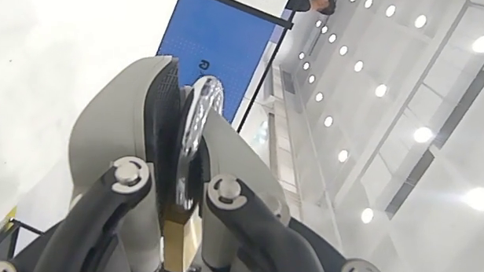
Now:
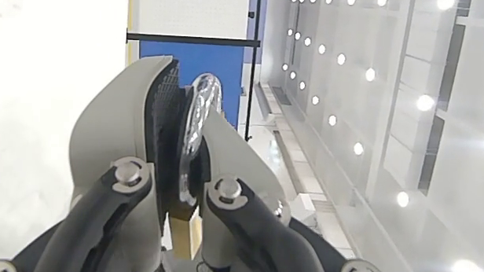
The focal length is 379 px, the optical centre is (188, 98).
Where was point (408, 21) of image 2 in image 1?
[438, 51]
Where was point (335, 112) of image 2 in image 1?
[334, 115]
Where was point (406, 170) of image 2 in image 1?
[380, 191]
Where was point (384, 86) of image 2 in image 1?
[390, 105]
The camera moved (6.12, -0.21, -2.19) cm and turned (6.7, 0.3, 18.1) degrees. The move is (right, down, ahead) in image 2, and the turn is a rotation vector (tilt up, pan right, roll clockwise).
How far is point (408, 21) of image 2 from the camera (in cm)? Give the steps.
In image 1: (438, 51)
Lens distortion: too large to triangulate
Estimated depth ≈ 909.0 cm
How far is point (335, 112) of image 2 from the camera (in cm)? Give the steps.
In image 1: (334, 115)
Lens distortion: small
With the camera's turn undone = (334, 115) rotated by (-6.7, -0.3, -18.1) degrees = (337, 113)
Shift in x = 337 − 335 = 2 px, too small to triangulate
Estimated depth ≈ 1063.9 cm
